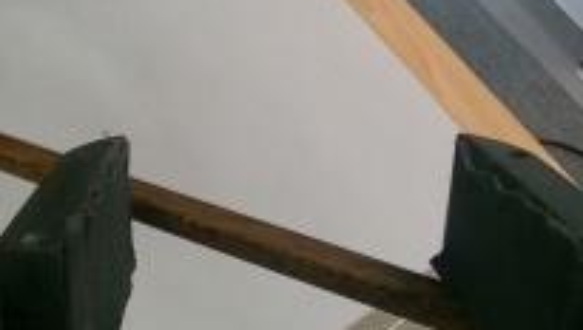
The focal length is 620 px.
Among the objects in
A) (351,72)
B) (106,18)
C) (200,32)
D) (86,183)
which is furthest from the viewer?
(351,72)

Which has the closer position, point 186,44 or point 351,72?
point 186,44

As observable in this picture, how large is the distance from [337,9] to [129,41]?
15.5cm

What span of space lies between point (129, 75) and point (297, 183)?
10.9 cm

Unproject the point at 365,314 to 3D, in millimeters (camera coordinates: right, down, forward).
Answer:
(35, 73, 310)

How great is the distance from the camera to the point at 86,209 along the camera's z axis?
0.251 feet

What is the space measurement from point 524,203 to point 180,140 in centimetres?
25.9

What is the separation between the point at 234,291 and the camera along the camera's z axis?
289 mm

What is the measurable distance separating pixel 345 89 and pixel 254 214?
11.6 centimetres

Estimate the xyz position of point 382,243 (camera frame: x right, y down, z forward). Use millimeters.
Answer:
(47, 41, 337)

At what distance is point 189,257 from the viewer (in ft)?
0.950

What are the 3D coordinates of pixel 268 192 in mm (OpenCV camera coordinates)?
(-13, 14, 327)

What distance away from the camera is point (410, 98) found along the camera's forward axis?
40.9 cm

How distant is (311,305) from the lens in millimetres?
301

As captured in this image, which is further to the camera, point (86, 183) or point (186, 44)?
point (186, 44)

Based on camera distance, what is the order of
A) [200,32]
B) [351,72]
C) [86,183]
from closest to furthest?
[86,183], [200,32], [351,72]

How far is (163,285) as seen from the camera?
27.7cm

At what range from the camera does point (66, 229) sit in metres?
0.070

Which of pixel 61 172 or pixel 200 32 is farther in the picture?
pixel 200 32

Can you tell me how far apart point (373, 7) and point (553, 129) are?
120.2 cm

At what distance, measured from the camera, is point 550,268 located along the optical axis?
7.5 centimetres

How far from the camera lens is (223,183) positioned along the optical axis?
1.046 ft
